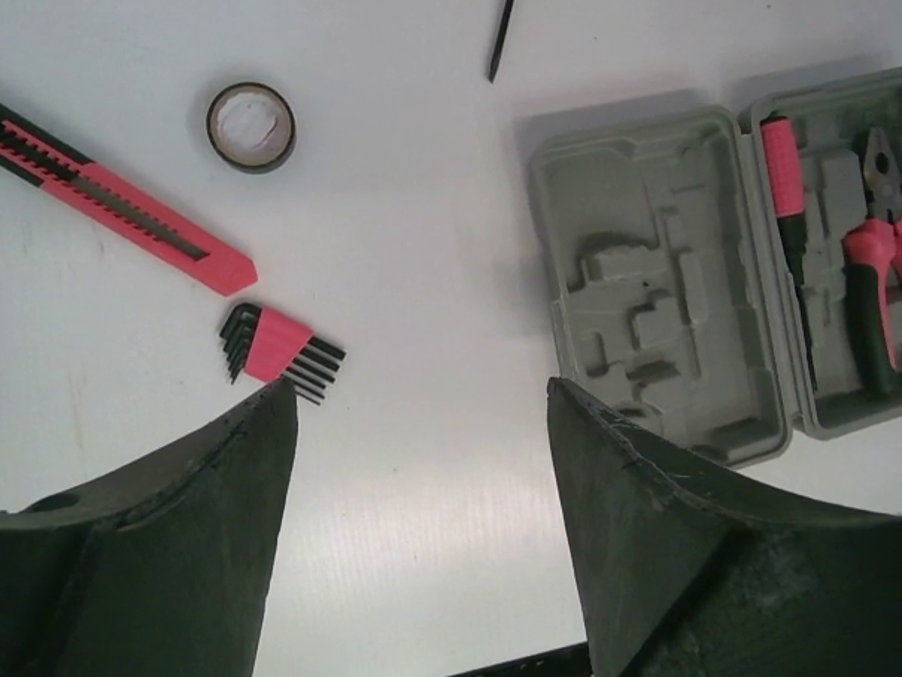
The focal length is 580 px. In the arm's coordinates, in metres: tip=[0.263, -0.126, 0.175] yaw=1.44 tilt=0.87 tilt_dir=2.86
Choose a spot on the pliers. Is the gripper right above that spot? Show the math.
Pliers: pixel (869, 246)
Where the gripper would land: (370, 352)
Gap right in the image ≈ 0.291 m
Gap up in the image ≈ 0.058 m
Image right, in the arm's axes = (cos(yaw), sin(yaw)) = (cos(1.44), sin(1.44)) = (0.130, 0.991)
Image up, in the arm's axes = (-sin(yaw), cos(yaw)) = (-0.991, 0.130)
Move = gap right × image right + gap up × image up = 0.291 × (0.130, 0.991) + 0.058 × (-0.991, 0.130) = (-0.020, 0.296) m
Target = tip + move = (0.263, -0.126) + (-0.020, 0.296) = (0.243, 0.170) m
Length of the move = √((-0.020)² + 0.296²) = 0.297 m
Lined up (within 0.02 m)? 0.297 ≥ 0.02, so no
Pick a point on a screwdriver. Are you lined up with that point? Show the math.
Screwdriver: pixel (780, 149)
Where the gripper would land: (370, 352)
Gap right in the image ≈ 0.227 m
Gap up in the image ≈ 0.110 m
Image right, in the arm's axes = (cos(yaw), sin(yaw)) = (cos(1.44), sin(1.44)) = (0.130, 0.991)
Image up, in the arm's axes = (-sin(yaw), cos(yaw)) = (-0.991, 0.130)
Move = gap right × image right + gap up × image up = 0.227 × (0.130, 0.991) + 0.110 × (-0.991, 0.130) = (-0.079, 0.239) m
Target = tip + move = (0.263, -0.126) + (-0.079, 0.239) = (0.184, 0.113) m
Length of the move = √((-0.079)² + 0.239²) = 0.252 m
Lined up (within 0.02 m)? 0.252 ≥ 0.02, so no
